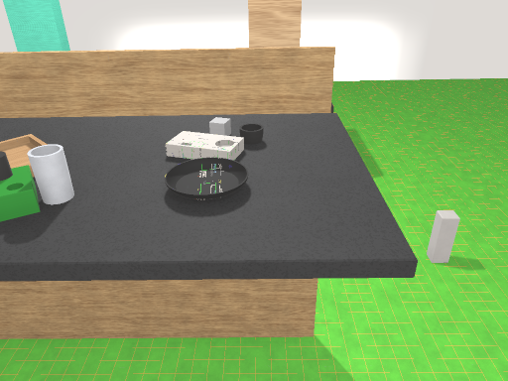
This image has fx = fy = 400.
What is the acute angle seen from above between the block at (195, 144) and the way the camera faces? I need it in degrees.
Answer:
71
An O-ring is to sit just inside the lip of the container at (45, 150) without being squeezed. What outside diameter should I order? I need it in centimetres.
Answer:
4.0
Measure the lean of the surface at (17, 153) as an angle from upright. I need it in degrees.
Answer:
90
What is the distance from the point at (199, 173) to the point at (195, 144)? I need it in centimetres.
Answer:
8.6
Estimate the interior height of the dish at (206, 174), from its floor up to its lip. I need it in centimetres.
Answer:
1.6
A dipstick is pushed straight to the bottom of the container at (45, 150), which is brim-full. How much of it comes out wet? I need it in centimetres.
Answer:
7.5
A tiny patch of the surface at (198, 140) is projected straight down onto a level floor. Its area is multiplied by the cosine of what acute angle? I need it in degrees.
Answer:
0
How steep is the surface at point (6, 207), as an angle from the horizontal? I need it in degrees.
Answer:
90
